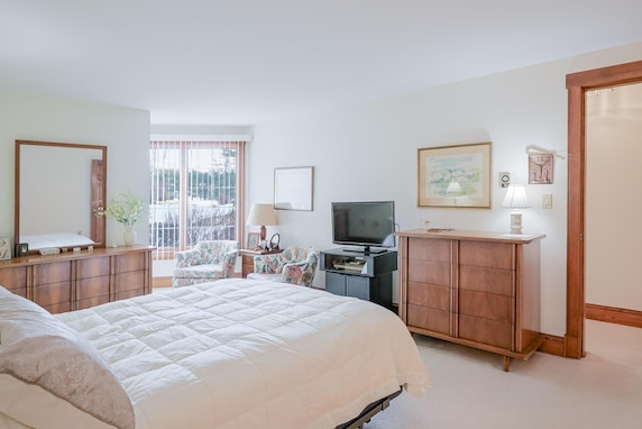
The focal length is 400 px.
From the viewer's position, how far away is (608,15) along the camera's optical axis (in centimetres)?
248

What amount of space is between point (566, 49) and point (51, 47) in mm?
3976

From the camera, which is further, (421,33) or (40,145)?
(40,145)

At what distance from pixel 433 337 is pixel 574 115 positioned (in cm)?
228

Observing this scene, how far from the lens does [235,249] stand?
5590 mm

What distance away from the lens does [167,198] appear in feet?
20.2

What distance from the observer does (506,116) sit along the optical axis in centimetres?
361

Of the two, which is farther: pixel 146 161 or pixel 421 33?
pixel 146 161

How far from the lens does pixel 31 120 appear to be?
4326mm

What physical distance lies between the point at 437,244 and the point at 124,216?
3583 mm

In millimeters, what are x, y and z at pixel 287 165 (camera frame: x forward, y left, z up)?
(5802, 476, 711)

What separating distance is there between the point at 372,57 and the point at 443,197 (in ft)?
5.24

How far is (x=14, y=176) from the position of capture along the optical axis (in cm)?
421

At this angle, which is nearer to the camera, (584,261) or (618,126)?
(584,261)

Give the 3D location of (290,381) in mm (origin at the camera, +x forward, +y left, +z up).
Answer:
(1692, 128, -701)

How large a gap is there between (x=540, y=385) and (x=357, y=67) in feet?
9.58

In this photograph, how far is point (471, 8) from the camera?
7.85 ft

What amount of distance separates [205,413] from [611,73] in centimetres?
362

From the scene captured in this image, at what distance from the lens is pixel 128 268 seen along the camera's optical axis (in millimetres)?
4572

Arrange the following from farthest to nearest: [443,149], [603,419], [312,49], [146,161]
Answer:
1. [146,161]
2. [443,149]
3. [312,49]
4. [603,419]

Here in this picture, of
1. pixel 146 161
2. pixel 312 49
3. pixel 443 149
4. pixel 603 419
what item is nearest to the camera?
pixel 603 419

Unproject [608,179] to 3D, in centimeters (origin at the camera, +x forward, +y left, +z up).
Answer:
(430, -318, 39)

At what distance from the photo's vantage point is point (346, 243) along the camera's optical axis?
15.1 feet
